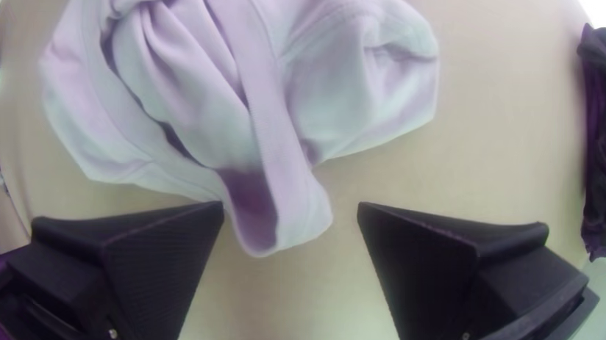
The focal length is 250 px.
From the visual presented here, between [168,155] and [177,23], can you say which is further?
[168,155]

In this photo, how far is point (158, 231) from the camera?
0.205ft

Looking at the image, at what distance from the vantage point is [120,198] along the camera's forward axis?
0.160 metres

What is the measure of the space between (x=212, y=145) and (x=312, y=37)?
0.222 feet

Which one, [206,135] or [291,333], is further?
[291,333]

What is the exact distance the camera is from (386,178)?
0.153 metres

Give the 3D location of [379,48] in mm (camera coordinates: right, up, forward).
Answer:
(41, 63, 118)

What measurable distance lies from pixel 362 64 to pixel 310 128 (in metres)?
0.040

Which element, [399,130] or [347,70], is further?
[399,130]

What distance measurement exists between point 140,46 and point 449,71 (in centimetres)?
18.5

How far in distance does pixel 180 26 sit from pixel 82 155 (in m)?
0.095

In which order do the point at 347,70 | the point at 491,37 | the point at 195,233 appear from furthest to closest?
the point at 491,37 > the point at 347,70 > the point at 195,233

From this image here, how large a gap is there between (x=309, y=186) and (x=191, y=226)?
0.052 metres

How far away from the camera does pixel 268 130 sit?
0.333 feet

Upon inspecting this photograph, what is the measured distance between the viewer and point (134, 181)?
0.125 metres

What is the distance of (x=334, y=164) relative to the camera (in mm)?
152

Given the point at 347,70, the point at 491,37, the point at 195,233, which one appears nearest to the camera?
the point at 195,233

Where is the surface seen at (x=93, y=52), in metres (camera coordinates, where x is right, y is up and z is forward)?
(-0.111, 0.059, 0.088)

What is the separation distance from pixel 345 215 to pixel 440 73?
114 millimetres

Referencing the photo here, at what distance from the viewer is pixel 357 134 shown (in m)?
0.130

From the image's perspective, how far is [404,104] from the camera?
5.29 inches

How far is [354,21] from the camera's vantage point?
0.326 feet

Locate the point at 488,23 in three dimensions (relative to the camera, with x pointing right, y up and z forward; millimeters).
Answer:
(153, 111, 136)
